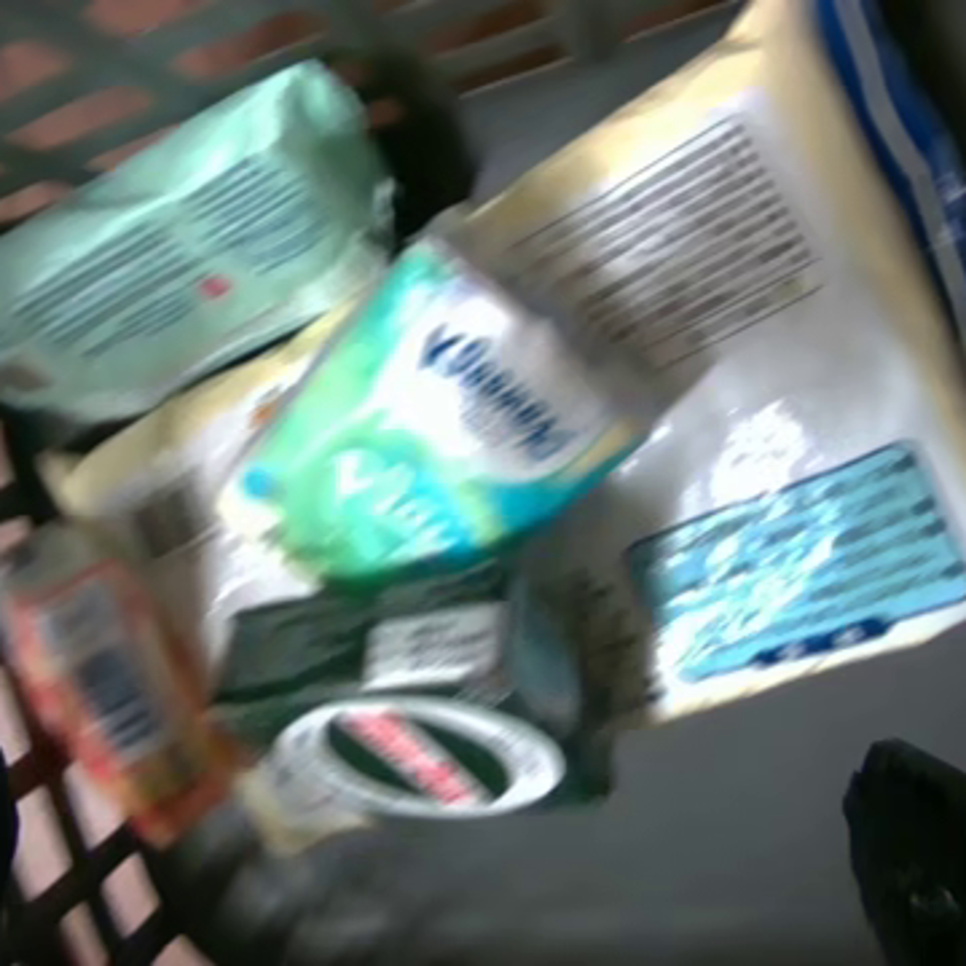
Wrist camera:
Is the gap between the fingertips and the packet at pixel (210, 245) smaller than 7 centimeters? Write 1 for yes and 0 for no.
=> 0
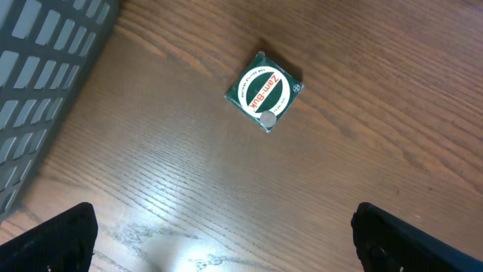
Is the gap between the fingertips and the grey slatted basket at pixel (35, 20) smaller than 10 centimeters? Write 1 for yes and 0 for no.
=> 0
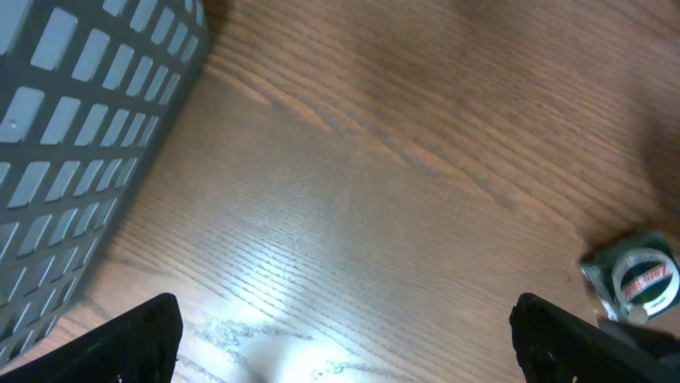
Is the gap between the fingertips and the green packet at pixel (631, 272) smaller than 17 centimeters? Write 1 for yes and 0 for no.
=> 0
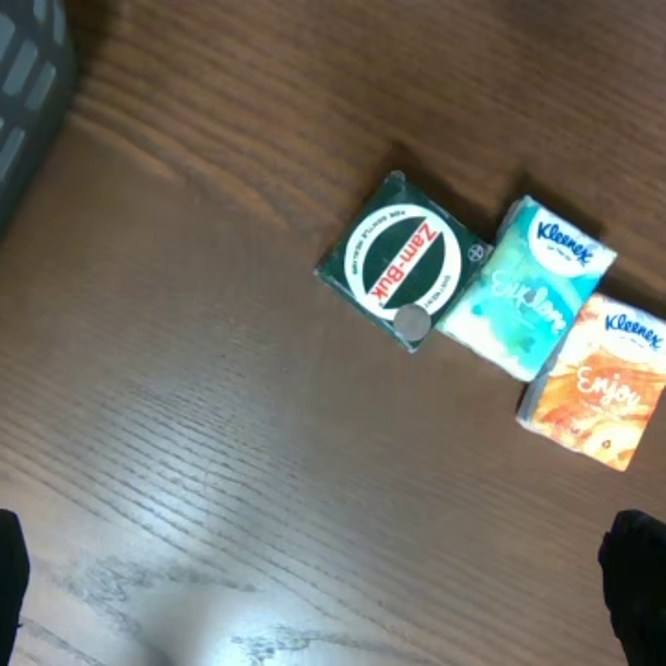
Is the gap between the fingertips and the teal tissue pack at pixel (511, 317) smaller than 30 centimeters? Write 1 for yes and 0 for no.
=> 1
